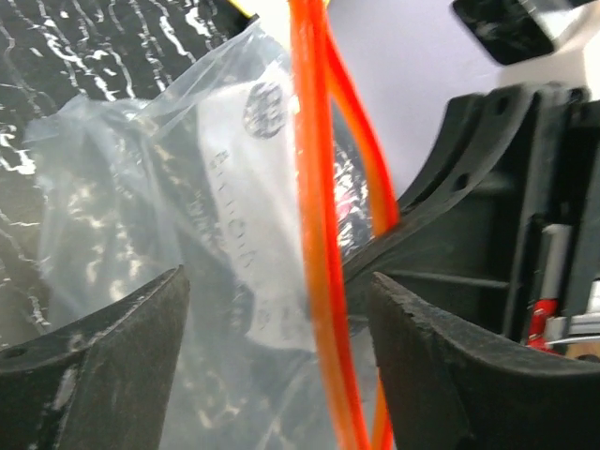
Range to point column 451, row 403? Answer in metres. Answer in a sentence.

Point column 451, row 403 sits 0.08 m from the camera.

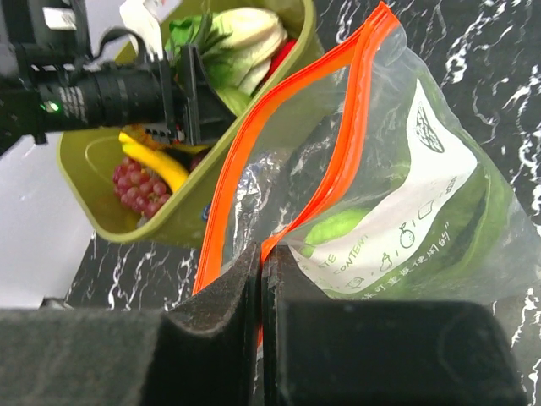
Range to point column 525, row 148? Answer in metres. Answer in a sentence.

Point column 525, row 148 sits 0.41 m from the camera.

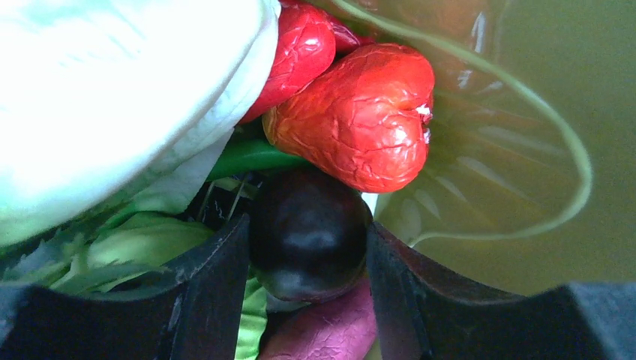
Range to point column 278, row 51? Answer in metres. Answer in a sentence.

Point column 278, row 51 sits 0.11 m from the camera.

